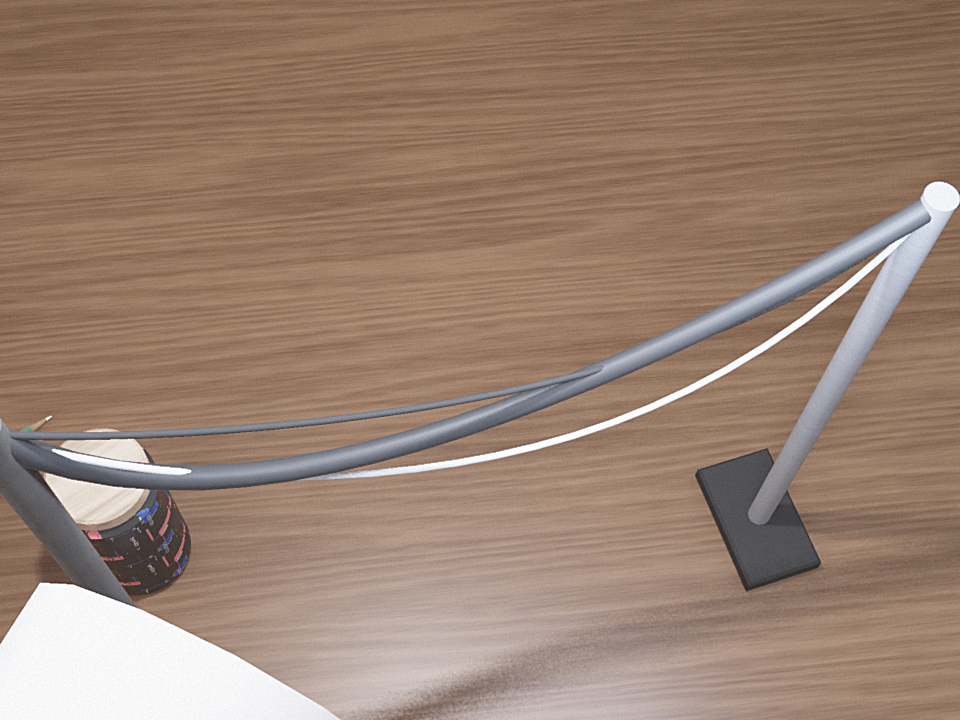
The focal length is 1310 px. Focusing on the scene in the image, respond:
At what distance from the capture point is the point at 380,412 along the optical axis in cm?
58.7

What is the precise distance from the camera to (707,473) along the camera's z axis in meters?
0.945

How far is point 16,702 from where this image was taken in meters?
0.277

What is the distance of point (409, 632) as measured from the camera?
35.55 inches

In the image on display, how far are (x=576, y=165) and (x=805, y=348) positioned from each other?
9.50 inches

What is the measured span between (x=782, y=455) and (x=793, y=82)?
430mm

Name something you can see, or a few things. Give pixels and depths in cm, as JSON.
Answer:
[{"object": "jar", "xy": [127, 520], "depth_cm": 80.6}]

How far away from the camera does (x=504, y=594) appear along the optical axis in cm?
91.7

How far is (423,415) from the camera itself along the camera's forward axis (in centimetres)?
97.9

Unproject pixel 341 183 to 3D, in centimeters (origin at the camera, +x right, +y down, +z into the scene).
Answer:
(-11.4, -14.5, 107.5)

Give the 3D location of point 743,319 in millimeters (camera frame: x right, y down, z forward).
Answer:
(123, -19, 614)

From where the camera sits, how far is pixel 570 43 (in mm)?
1148

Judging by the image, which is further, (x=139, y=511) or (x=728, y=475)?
(x=728, y=475)

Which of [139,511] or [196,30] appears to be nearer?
[139,511]

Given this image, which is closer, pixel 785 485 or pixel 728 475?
pixel 785 485

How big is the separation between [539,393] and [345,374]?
1.284ft

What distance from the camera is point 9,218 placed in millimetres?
1054

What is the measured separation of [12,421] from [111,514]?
0.735ft
